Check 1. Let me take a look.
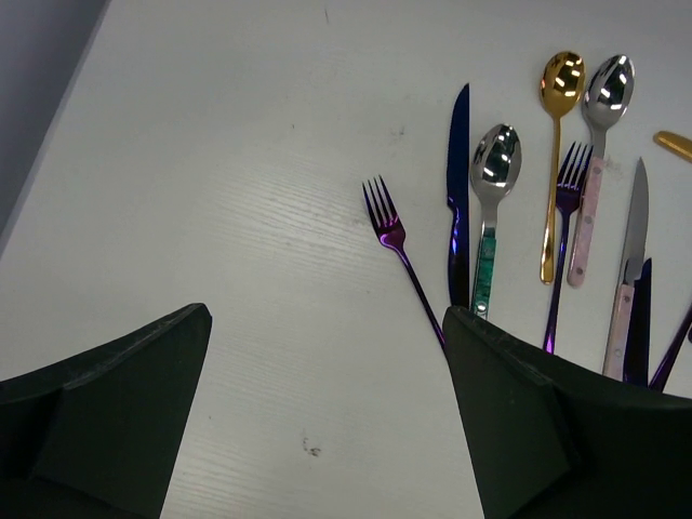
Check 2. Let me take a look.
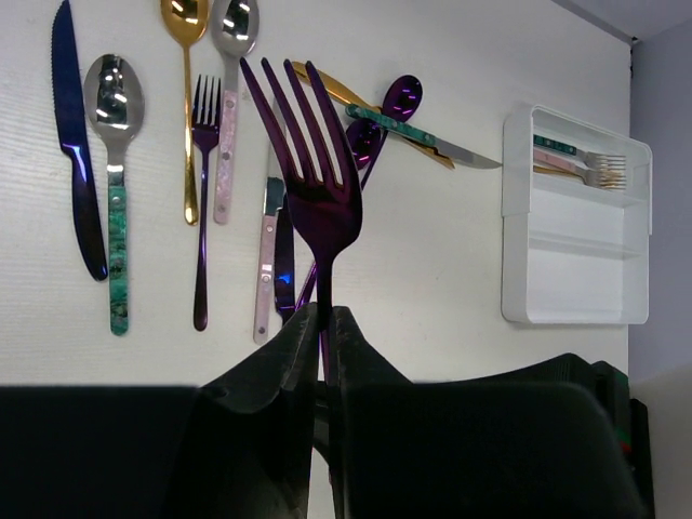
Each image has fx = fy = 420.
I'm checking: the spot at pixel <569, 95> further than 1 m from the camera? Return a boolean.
False
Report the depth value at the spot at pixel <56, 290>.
0.309 m.
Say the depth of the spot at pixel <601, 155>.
0.618 m.
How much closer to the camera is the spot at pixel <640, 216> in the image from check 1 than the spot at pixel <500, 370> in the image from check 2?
0.149 m.
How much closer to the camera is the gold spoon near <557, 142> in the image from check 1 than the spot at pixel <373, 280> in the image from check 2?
0.064 m.
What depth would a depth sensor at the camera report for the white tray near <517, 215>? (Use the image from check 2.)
0.509 m.
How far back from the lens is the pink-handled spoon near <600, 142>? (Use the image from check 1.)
0.372 m.
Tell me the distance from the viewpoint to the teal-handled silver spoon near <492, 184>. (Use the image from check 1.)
0.351 m.
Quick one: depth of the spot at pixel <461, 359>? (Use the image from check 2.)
0.488 m.
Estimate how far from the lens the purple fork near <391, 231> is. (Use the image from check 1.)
0.354 m.
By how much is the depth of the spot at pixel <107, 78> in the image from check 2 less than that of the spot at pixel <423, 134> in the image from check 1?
0.064 m.
